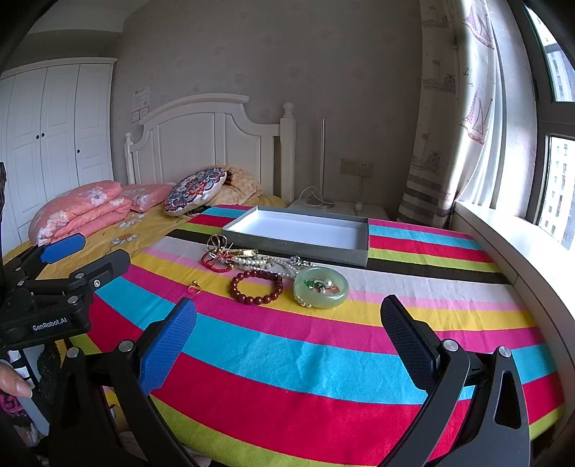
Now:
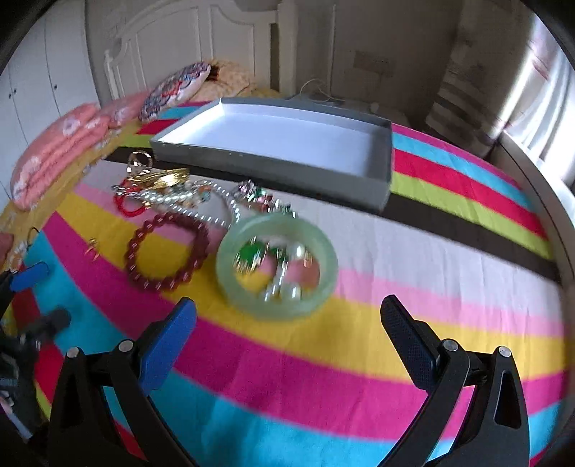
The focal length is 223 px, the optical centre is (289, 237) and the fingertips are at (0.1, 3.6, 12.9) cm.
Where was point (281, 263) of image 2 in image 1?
[322, 288]
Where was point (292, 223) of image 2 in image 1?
[325, 270]
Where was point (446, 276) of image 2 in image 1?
[404, 290]
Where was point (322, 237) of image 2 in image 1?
[341, 276]
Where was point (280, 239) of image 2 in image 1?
[318, 279]
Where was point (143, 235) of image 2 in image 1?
[238, 281]
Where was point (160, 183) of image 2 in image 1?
[244, 254]
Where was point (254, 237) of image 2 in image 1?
[306, 279]
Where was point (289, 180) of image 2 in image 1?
[314, 255]
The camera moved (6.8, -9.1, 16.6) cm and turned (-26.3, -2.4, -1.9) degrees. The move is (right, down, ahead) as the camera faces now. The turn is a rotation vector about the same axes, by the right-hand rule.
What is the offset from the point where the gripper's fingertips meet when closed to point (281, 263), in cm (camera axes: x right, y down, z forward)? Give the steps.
In image 1: (322, 288)
Lens distortion: small
With the camera's turn undone = (322, 288) rotated by (26.3, 2.4, 1.9) degrees = (332, 185)
Disparity in y = 185 - 263 = -78 px
Pixels from centre = 185 - 237 = -52 px
Depth = (focal length × move down - pixels from centre × move ahead) / disparity = (223 × (-9.1) - (-52) × 16.6) / (-78) = (-2029.3 - (-863.2)) / (-78) = -1166.1 / (-78) = 14.9 cm
Right of the camera = (x - centre x) × depth / focal length = (281 - 289) × 14.9 / 223 = -0.5 cm
Down from the camera = (y - centre y) × depth / focal length = (263 - 237) × 14.9 / 223 = 1.7 cm
From the fingertips = (right, down, depth) - fingertips = (-0.5, 1.7, 14.9) - (0.1, 3.6, 12.9) = (-0.6, -1.9, 2.0) cm
Would closing now pinch that exact spot? no
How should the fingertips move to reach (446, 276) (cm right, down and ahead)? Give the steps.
In image 1: (404, 290)
Lens distortion: noticeable, but triangulation still works here
With the camera's turn undone = (404, 290) rotated by (26.3, 2.4, 1.9) degrees = (415, 190)
Disparity in y = 190 - 276 = -86 px
Pixels from centre = 190 - 237 = -47 px
Depth = (focal length × move down - pixels from centre × move ahead) / disparity = (223 × (-9.1) - (-47) × 16.6) / (-86) = (-2029.3 - (-780.2)) / (-86) = -1249.1 / (-86) = 14.5 cm
Right of the camera ≈ 12.7 cm
Down from the camera ≈ 3.1 cm
From the fingertips = (right, down, depth) - fingertips = (12.7, 3.1, 14.5) - (0.1, 3.6, 12.9) = (12.6, -0.5, 1.6) cm
Would closing now pinch that exact spot? no
